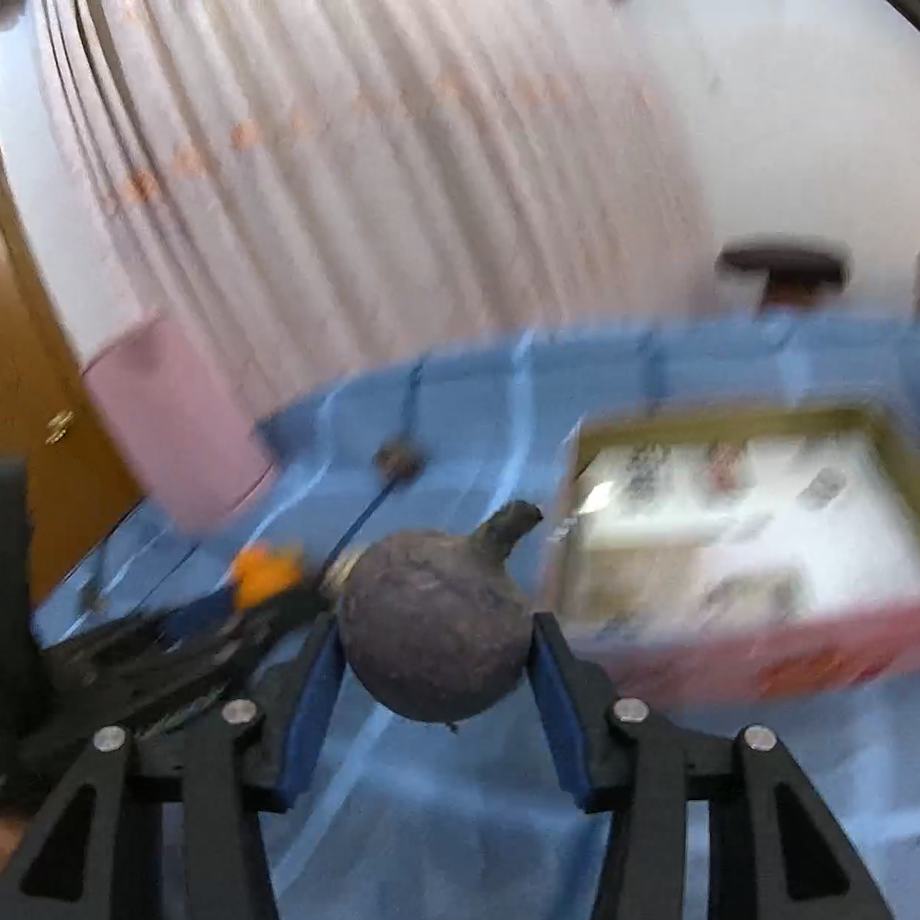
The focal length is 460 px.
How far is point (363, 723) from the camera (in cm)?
19.3
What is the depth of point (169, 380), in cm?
36.9
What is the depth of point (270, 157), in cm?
81.1
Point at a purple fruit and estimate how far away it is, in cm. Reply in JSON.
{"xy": [435, 625], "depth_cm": 9.8}
